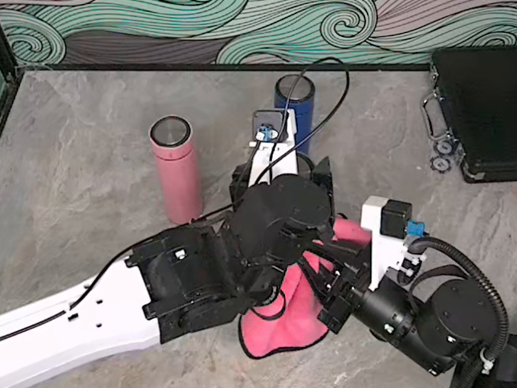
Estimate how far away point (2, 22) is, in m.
1.185
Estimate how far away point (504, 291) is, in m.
0.915
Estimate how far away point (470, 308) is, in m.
0.539
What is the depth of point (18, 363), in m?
0.423
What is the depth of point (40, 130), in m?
1.137
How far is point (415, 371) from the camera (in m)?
0.841
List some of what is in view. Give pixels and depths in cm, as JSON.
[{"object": "metal rings on case", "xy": [437, 120], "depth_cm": 114.6}]
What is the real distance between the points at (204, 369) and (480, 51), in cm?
83.7
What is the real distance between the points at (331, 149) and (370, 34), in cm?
27.7
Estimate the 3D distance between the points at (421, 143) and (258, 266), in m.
0.695
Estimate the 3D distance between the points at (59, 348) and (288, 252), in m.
0.191
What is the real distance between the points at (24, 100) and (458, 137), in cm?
85.2
